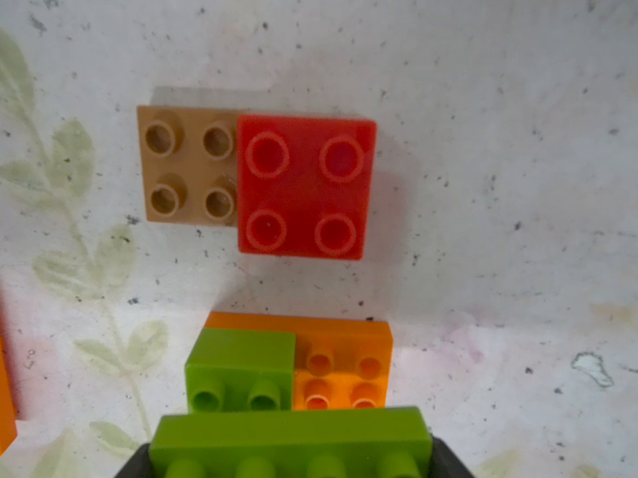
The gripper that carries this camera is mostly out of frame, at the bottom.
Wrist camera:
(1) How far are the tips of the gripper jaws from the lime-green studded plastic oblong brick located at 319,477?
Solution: 0.017 meters.
